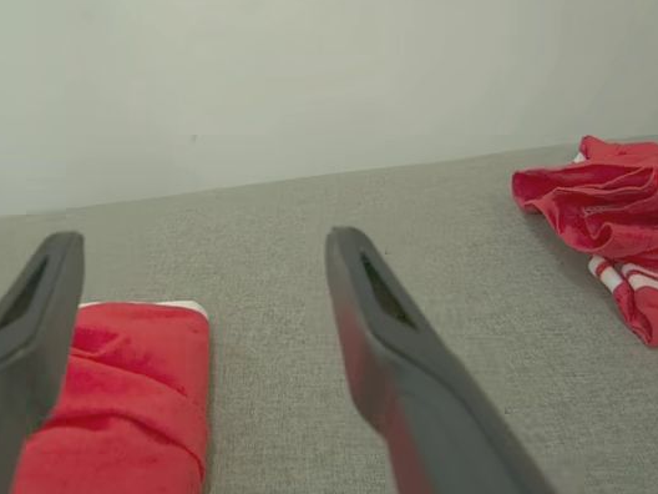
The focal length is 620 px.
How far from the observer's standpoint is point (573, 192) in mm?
328

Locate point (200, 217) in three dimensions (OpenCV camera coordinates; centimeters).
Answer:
(-9.5, -2.2, 44.3)

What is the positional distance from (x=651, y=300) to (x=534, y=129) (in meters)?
0.39

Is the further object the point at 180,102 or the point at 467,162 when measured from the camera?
the point at 180,102

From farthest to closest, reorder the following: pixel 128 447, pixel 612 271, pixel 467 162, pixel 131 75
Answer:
1. pixel 131 75
2. pixel 467 162
3. pixel 612 271
4. pixel 128 447

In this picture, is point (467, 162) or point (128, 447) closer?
point (128, 447)

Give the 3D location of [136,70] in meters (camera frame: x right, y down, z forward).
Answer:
(-0.200, -0.185, 0.613)

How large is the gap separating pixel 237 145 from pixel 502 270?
379 millimetres

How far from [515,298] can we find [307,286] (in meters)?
0.11

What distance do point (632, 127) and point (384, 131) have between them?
24.0cm

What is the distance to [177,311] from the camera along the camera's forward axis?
0.29 m

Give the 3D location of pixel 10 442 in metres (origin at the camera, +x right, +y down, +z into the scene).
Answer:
(-0.041, 0.025, 0.074)

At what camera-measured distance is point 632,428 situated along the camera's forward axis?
10.06 inches

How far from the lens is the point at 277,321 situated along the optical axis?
0.32m

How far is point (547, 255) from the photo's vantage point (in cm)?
35.8

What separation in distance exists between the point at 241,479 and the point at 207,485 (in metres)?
0.01

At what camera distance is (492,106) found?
2.101ft

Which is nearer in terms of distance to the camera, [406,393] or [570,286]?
[406,393]

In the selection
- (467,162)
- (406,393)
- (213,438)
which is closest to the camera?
(406,393)

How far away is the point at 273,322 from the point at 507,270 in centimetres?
12.9

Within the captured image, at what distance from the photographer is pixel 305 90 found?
0.63m

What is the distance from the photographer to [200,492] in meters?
0.24

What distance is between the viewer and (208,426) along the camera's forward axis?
0.867 feet
